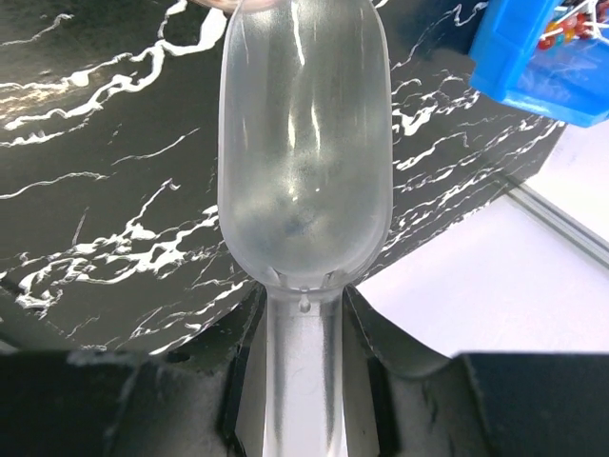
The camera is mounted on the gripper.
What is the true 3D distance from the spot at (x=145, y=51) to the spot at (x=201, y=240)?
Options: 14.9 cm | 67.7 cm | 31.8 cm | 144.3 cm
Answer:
14.9 cm
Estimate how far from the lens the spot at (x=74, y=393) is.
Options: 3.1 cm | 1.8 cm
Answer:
3.1 cm
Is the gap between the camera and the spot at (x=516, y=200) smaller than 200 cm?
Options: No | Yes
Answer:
Yes
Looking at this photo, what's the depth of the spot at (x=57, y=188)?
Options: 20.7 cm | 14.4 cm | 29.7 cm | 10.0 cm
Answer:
20.7 cm
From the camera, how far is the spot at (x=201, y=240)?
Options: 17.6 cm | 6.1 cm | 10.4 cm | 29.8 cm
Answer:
29.8 cm
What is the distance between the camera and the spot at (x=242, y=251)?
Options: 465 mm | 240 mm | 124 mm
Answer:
124 mm
